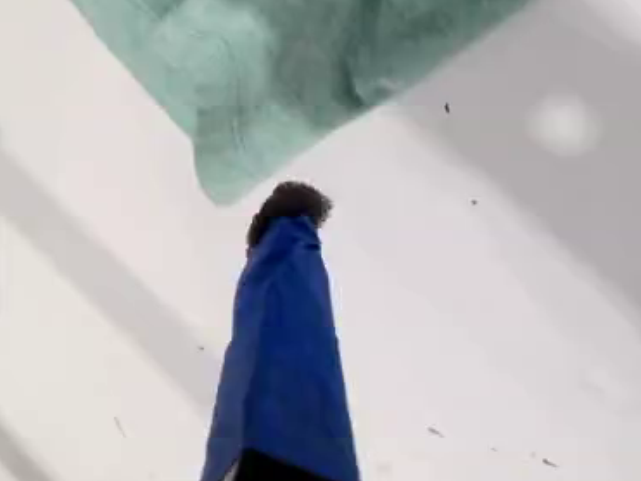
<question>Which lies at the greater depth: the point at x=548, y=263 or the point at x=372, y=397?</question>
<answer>The point at x=372, y=397</answer>
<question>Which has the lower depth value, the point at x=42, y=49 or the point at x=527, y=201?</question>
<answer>The point at x=527, y=201</answer>
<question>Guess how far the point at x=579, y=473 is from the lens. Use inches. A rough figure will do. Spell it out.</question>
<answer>Ten inches</answer>
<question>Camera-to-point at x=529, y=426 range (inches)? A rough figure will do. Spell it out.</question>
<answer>Ten inches</answer>
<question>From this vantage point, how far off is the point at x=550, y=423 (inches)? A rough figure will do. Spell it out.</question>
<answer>Ten inches</answer>
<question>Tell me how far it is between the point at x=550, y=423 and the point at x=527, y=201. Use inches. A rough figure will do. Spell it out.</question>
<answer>Three inches</answer>
